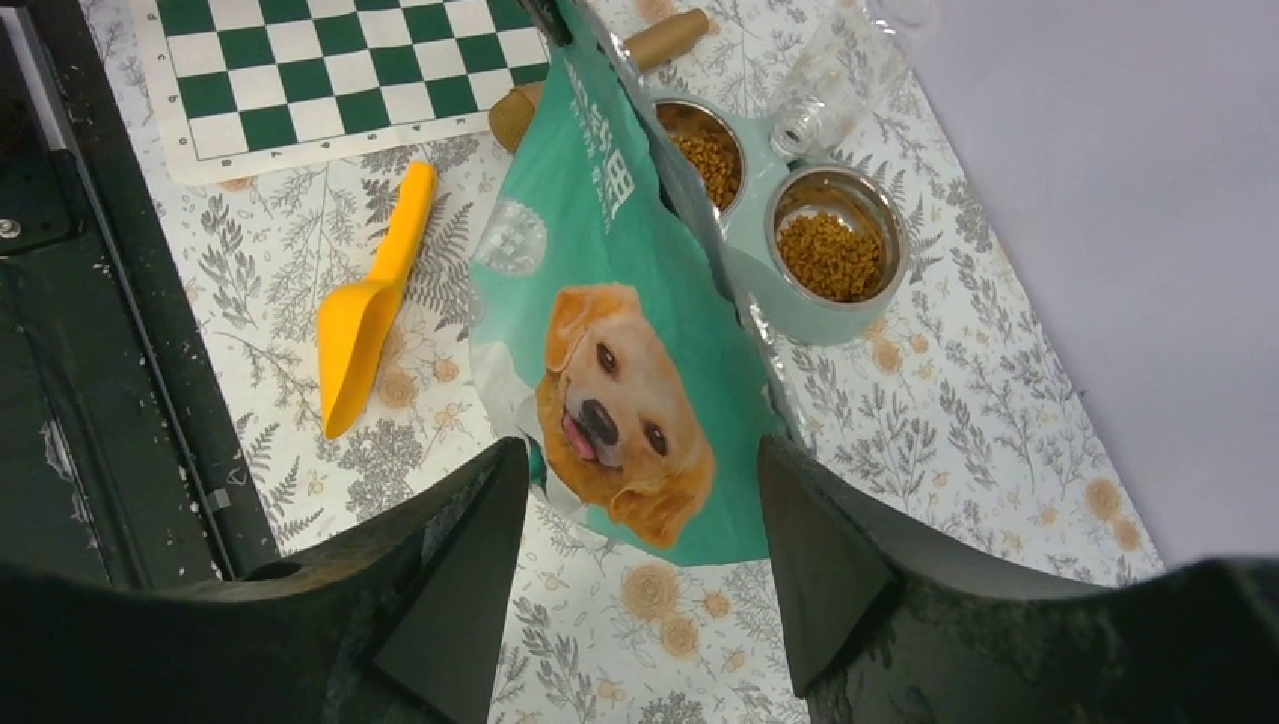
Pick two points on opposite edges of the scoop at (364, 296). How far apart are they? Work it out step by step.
Actual size ≈ 4.7 cm
Opposite edges: (339, 287), (398, 308)
Size in the image = √((398 − 339)² + (308 − 287)²) = 63 px
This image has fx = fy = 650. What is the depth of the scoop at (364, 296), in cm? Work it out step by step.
Depth = focal length × actual size / size in the image = 650 × 4.7 / 63 = 48.5 cm
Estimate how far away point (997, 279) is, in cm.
64.8
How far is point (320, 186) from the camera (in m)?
0.52
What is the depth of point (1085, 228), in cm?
57.8
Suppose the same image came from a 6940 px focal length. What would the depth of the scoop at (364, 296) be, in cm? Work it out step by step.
Depth = focal length × actual size / size in the image = 6940 × 4.7 / 63 = 517.7 cm
